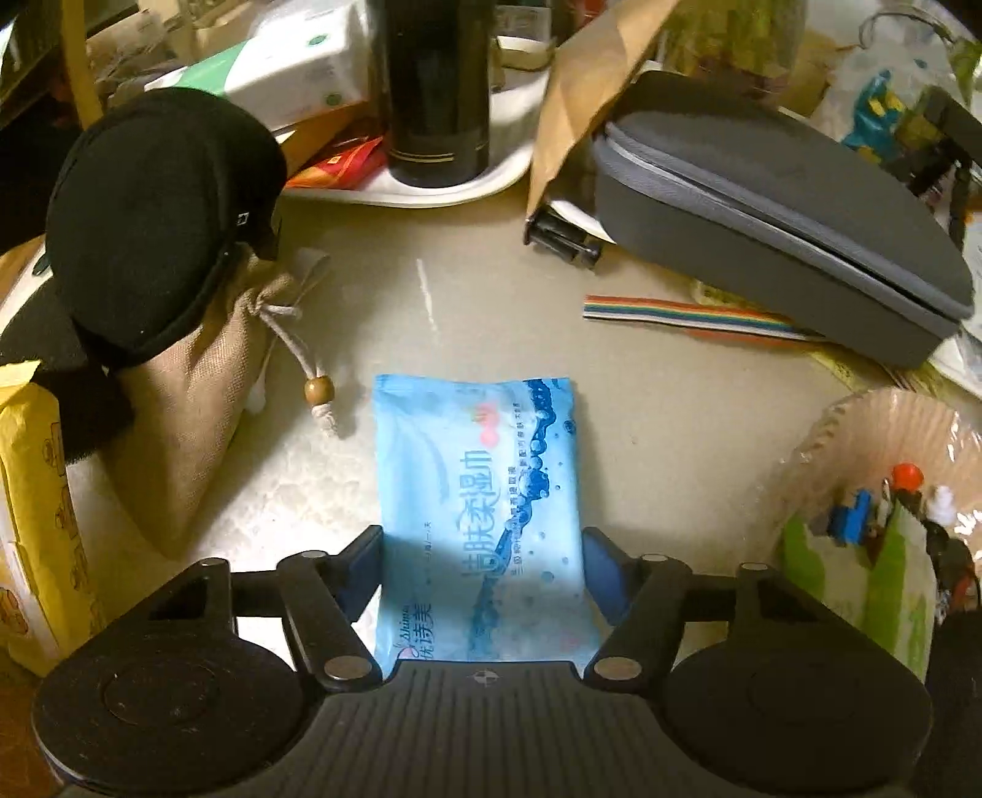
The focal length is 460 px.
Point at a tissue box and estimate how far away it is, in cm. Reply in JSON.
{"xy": [305, 65], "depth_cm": 18.3}
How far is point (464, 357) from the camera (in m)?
0.20
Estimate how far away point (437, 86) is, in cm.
19.0
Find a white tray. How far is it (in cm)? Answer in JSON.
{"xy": [516, 104], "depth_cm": 29.1}
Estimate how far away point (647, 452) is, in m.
0.18
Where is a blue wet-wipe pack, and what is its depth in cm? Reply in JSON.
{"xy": [482, 550], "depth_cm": 13.4}
